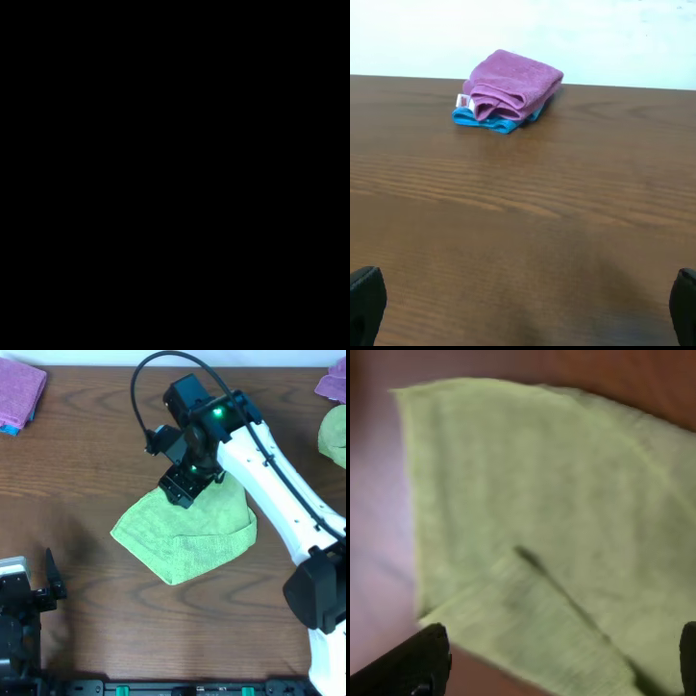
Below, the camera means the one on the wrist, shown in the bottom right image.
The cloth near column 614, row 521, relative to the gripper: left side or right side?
Right, as far as I can tell.
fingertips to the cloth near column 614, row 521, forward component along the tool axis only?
About 0.141 m.
